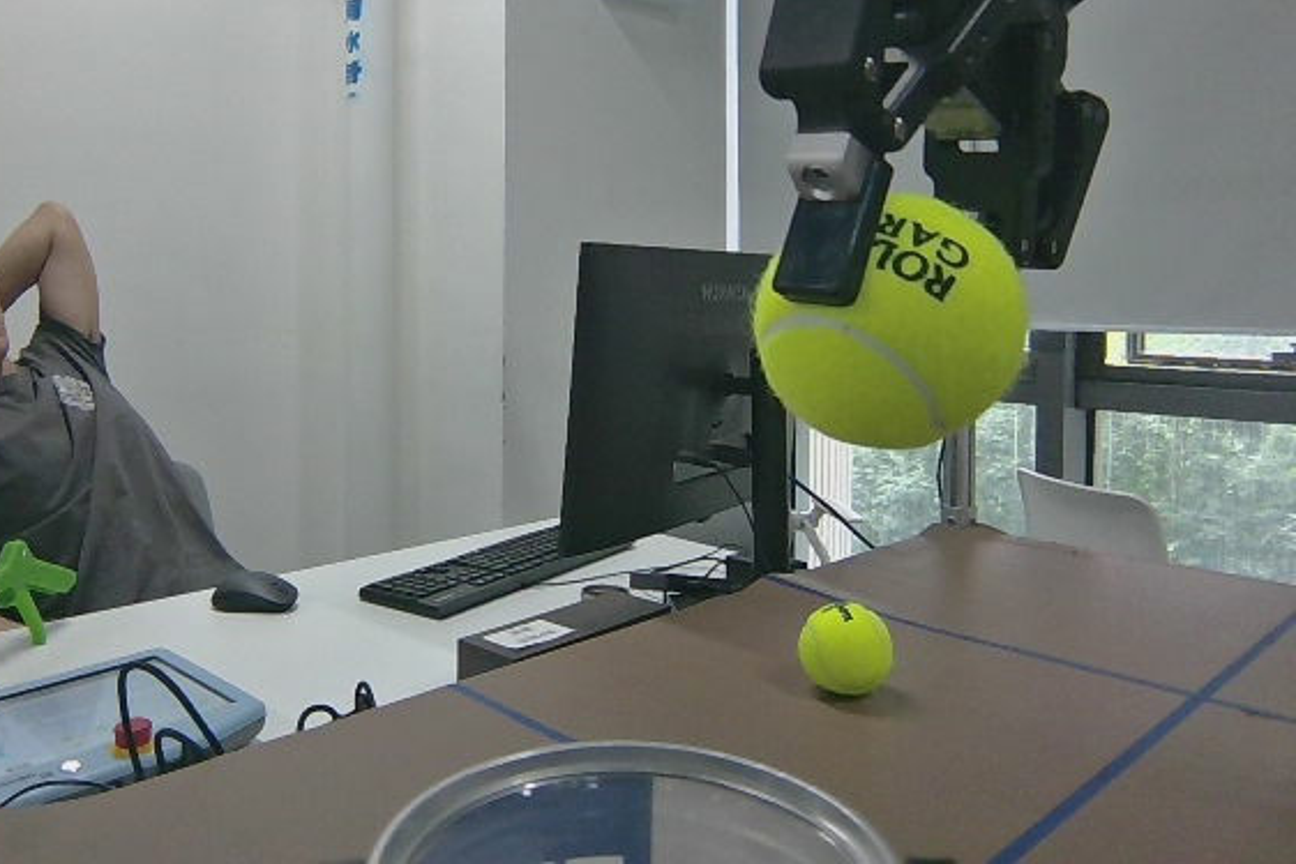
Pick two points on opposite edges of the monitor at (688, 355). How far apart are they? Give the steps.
Physical span ≈ 31.5 cm
Edges: (677, 526), (695, 250)
Span in the image = √((695 − 677)² + (526 − 250)²) = 277 px
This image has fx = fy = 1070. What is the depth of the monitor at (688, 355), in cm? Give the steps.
Depth = focal length × physical span / span in the image = 1070 × 31.5 / 277 = 121.7 cm
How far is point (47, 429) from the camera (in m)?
1.51
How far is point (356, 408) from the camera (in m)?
2.69
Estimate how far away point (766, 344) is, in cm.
28.2
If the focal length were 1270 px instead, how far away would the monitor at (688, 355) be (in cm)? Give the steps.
Depth = focal length × physical span / span in the image = 1270 × 31.5 / 277 = 144.4 cm
